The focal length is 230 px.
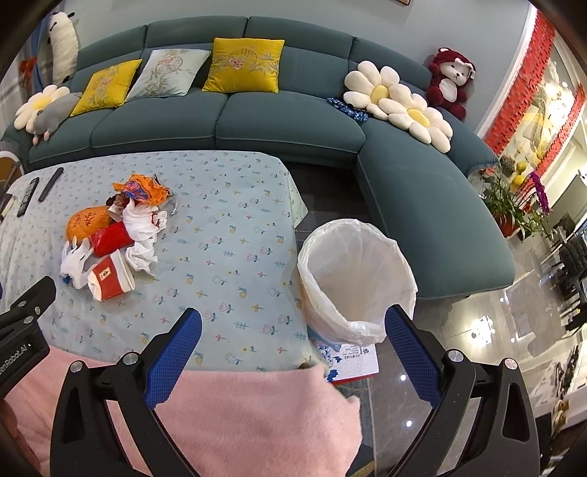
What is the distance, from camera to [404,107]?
1160 mm

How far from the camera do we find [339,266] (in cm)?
58.2

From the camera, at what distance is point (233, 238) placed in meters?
0.437

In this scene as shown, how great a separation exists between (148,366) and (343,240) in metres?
0.488

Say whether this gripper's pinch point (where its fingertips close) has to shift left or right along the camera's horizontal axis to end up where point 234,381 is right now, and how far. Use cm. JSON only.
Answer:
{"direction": "left", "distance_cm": 8.7}

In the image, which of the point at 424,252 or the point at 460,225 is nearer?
the point at 424,252

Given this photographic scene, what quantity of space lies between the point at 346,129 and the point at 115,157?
979mm

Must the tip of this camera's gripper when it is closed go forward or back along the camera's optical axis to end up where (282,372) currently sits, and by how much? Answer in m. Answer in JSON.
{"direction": "forward", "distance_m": 0.162}

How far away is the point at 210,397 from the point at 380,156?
101.7cm

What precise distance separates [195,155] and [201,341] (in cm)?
50.1

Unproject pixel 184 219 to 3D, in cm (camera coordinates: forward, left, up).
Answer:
(43.8, 23.2, 5.6)

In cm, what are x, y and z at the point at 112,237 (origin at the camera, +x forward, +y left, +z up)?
(34.3, 35.9, 1.8)

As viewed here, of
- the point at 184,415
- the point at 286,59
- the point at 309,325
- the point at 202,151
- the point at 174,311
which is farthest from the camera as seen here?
the point at 286,59

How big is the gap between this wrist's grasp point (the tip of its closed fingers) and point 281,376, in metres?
0.217

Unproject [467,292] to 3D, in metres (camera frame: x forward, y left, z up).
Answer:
(0.647, -0.633, -0.168)

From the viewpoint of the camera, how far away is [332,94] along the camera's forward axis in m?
1.210

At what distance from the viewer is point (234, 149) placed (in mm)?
938

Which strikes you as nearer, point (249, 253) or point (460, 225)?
point (249, 253)

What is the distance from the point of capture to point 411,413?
25.88 inches

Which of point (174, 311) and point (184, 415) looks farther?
point (174, 311)

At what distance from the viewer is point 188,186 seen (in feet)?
1.621

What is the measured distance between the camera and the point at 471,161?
1.064 meters

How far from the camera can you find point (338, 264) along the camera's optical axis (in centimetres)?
57.8

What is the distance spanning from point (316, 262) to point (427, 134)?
1.141 m

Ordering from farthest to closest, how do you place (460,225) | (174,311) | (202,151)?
(460,225) > (202,151) > (174,311)

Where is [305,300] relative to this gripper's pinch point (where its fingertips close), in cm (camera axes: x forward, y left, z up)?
(26.2, -1.7, -5.7)

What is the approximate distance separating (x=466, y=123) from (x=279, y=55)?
1500 millimetres
